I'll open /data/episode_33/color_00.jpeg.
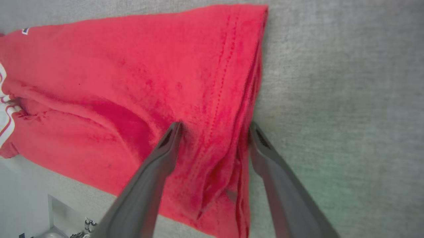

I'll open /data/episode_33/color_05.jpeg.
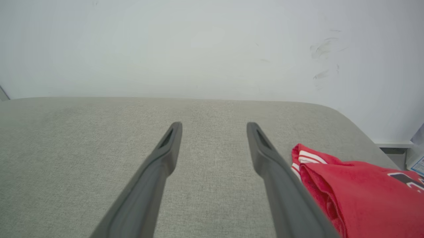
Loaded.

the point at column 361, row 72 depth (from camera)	53.7 centimetres
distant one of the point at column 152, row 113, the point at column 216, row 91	the point at column 216, row 91
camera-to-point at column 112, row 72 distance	62.3 centimetres
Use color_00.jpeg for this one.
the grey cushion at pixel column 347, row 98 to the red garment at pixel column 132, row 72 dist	13.7 centimetres
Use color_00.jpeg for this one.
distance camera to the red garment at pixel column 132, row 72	12.2 centimetres
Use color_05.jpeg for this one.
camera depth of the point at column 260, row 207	20.1 centimetres
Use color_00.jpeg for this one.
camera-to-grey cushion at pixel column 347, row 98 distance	7.7 centimetres
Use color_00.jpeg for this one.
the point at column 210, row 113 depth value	9.8 centimetres
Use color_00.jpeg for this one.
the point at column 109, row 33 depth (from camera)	12.4 centimetres
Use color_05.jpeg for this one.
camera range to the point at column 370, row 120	63.1 centimetres
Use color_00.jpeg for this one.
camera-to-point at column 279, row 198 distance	6.2 centimetres
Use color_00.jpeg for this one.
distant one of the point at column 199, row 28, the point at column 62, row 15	the point at column 62, row 15
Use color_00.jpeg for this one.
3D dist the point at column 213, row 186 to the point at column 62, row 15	22.1 centimetres
